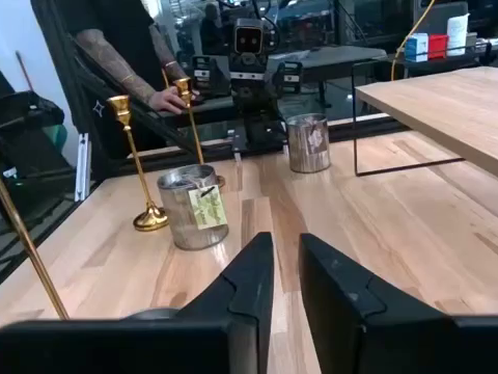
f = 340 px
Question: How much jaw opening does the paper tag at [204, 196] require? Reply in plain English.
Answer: Looks like 4 cm.

